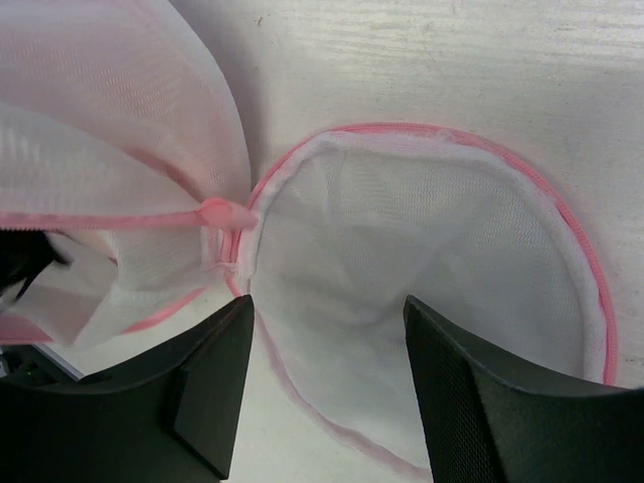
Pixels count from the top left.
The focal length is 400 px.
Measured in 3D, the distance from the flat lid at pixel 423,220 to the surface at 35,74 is 13 centimeters.
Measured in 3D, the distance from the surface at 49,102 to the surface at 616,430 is 15 centimeters.
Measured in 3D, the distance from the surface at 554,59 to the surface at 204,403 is 13 centimeters.
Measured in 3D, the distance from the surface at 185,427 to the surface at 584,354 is 13 centimeters.
